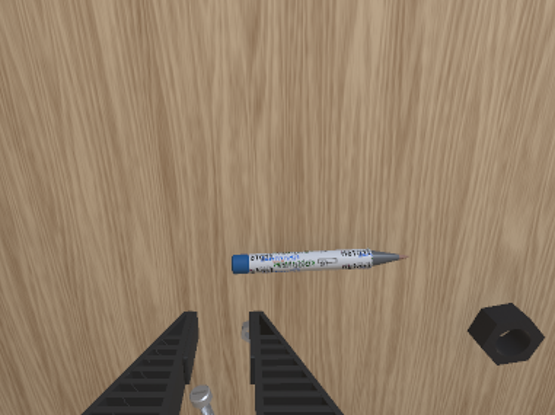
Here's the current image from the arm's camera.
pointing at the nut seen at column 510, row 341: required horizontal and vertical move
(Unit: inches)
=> right 7.0 inches, down 2.8 inches
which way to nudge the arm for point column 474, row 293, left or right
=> right
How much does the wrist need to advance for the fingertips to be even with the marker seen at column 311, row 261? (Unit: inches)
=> 3.0 inches
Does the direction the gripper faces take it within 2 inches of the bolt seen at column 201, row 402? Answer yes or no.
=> no
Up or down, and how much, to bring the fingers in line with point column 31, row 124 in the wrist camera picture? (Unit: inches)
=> up 2.5 inches
